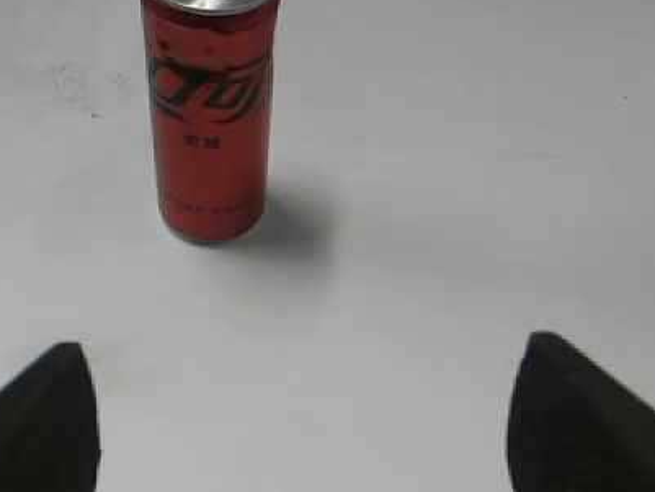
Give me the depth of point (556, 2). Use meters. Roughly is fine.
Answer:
0.56m
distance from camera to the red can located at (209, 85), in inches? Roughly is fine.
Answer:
12in
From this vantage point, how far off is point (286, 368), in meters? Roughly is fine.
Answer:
0.36m
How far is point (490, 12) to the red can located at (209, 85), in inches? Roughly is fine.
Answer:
12in
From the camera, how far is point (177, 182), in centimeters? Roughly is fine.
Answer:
37cm
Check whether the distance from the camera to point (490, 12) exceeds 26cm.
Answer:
yes
